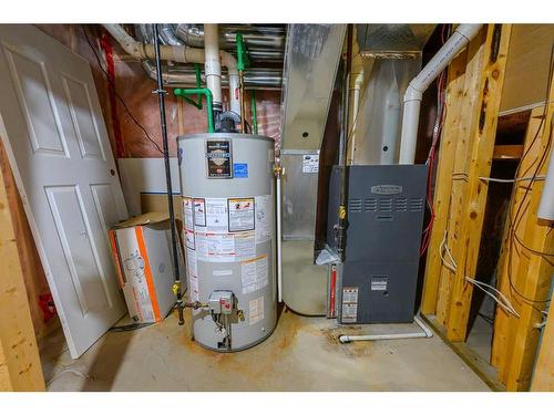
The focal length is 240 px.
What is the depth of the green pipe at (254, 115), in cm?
206.6
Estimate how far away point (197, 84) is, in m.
1.90
